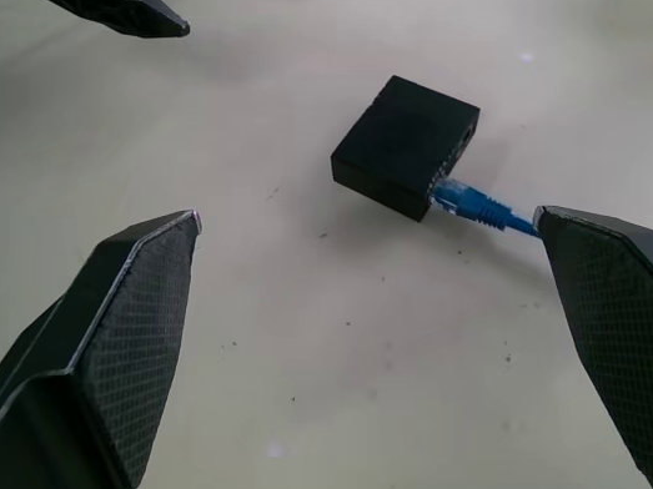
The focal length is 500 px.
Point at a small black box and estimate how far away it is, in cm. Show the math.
Position in the image: (413, 134)
Edges: (370, 197), (435, 91)
Span in the image = sqrt((435 - 370)^2 + (197 - 91)^2) = 124 px
Actual span: about 5.4 cm
Depth = focal length * actual span / span in the image = 500 * 5.4 / 124 = 21.8 cm
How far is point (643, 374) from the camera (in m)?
0.069
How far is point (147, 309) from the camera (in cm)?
7.4
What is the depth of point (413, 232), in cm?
19.8
